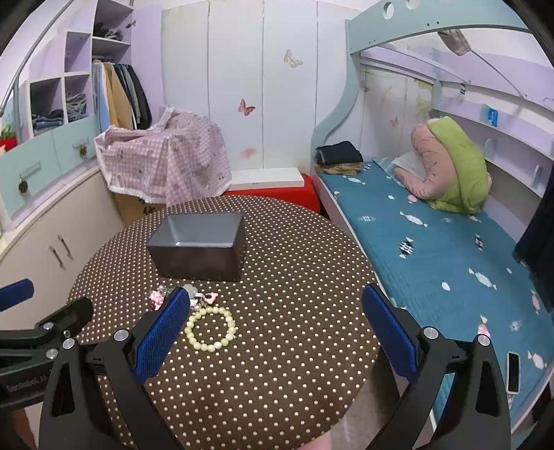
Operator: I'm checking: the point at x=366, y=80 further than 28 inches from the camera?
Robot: yep
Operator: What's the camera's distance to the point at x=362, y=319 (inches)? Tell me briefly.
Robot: Its depth is about 10.2 inches.
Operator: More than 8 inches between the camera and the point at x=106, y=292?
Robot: yep
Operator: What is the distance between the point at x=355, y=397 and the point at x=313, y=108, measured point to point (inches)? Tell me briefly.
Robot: Around 67.9 inches.
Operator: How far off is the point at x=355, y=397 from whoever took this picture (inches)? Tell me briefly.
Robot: 6.7 inches.
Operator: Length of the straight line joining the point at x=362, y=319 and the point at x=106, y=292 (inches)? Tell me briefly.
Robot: Looks like 16.5 inches.
